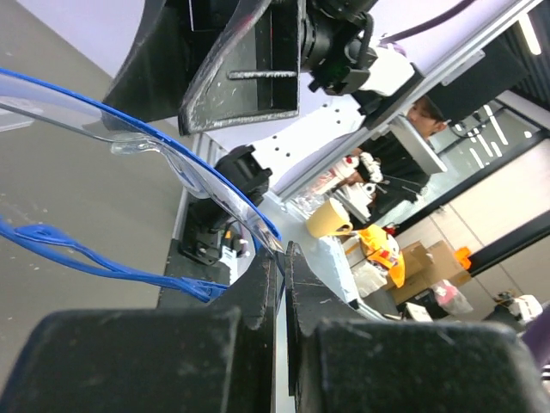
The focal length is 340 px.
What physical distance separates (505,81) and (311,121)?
66.8cm

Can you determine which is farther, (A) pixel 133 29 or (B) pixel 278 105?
(A) pixel 133 29

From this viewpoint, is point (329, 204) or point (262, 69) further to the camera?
point (329, 204)

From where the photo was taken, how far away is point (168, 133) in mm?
697

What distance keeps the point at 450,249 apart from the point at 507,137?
1.846 m

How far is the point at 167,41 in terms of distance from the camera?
7.50 inches

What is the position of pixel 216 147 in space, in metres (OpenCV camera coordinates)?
(-0.156, -0.148, 0.838)

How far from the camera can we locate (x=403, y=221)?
523.5cm

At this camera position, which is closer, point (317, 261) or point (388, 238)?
point (317, 261)

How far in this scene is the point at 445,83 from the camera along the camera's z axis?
36.11 inches

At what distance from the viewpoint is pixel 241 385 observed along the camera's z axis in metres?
0.046

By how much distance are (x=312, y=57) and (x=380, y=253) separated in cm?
322.2

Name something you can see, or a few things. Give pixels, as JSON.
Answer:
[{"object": "lens", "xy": [86, 117]}]

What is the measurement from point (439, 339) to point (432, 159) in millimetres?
1139

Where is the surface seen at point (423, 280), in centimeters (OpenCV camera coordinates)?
(181.3, 92.9, 421.1)

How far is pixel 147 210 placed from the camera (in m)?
0.504

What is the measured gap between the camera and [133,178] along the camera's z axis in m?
0.524

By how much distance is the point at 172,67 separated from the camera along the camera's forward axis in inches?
7.79
